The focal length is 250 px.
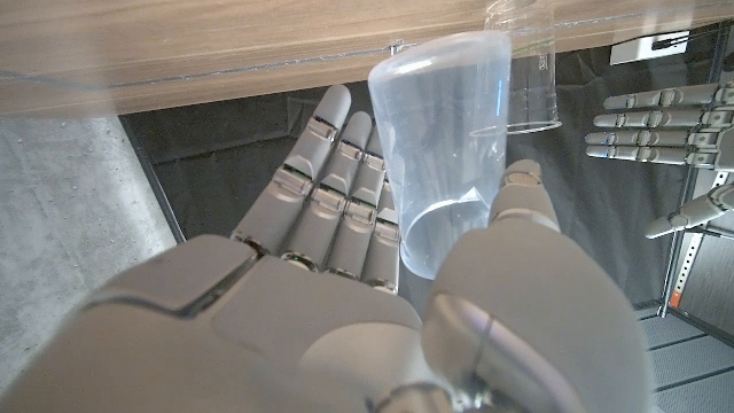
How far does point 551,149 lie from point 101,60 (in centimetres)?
94.4

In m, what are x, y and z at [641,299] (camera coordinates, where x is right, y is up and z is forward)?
(1.007, -0.291, 0.950)

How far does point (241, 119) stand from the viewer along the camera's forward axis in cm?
63.6

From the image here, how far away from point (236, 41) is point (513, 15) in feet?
0.955

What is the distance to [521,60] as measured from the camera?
0.914 ft

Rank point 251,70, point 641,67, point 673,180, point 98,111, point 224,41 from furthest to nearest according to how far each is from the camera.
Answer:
point 673,180
point 641,67
point 98,111
point 251,70
point 224,41

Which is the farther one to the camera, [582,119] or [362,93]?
[582,119]

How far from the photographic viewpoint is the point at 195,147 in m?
0.643

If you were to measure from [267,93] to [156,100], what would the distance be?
8.13 inches

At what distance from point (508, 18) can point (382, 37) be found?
0.469 ft

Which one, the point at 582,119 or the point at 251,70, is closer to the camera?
the point at 251,70

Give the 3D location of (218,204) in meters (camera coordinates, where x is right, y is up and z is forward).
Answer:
(-0.415, 0.027, 0.691)

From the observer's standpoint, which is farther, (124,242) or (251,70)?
(124,242)

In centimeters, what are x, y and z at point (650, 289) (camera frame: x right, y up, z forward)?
(103.4, -25.3, 94.3)

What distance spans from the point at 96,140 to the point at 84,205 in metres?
0.148

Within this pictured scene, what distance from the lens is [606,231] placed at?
0.854 m

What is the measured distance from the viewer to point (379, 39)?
33.0 cm

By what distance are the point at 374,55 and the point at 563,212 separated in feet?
2.531

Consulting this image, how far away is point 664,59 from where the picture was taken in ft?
2.358

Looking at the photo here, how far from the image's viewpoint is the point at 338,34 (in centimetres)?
29.0

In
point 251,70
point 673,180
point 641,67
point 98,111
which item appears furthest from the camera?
point 673,180

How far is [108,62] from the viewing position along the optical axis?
0.265 meters

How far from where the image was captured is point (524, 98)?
0.288 m
